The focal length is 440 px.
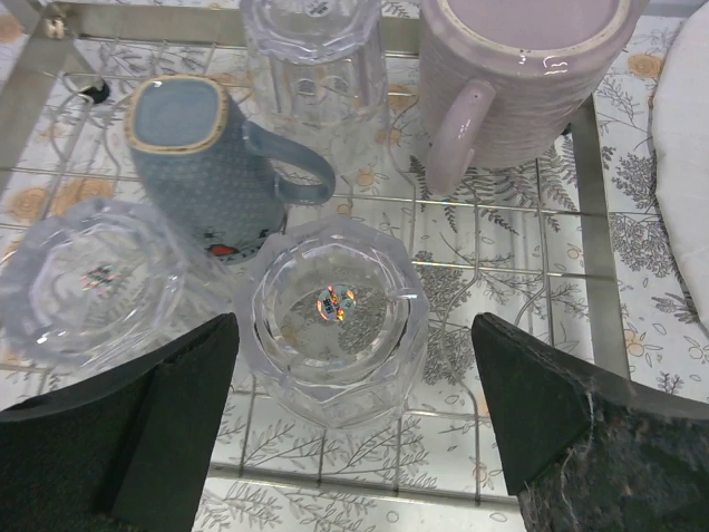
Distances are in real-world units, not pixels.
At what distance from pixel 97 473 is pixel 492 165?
249 millimetres

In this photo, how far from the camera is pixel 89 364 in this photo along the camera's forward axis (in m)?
0.15

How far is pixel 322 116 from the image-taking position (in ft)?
0.75

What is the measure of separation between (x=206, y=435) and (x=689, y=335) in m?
0.30

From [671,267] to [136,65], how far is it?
0.45 m

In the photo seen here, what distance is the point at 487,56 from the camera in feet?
0.63

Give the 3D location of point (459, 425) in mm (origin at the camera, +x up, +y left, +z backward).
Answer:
(-95, -63, -259)

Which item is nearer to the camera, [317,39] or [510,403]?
[510,403]

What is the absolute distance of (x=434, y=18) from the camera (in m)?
0.20

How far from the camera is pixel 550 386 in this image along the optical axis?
0.09 meters

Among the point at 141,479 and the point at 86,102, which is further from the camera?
the point at 86,102

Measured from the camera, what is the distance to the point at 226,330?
0.453 ft

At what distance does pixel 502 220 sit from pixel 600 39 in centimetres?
13.7

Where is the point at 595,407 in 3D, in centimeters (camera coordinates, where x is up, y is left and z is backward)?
(-2.4, -4.2, -7.4)

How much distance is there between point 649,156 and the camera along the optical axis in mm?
327

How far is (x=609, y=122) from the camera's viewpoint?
1.116ft

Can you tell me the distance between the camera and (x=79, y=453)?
66 mm

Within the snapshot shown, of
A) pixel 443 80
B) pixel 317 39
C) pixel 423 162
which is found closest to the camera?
pixel 317 39

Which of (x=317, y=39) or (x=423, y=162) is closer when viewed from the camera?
(x=317, y=39)

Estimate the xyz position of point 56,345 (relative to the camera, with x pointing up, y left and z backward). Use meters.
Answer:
(-0.027, 0.102, -0.149)

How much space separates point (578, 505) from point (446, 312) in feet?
0.68

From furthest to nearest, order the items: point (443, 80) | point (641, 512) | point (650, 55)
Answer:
1. point (650, 55)
2. point (443, 80)
3. point (641, 512)

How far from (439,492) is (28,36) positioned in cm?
39.3
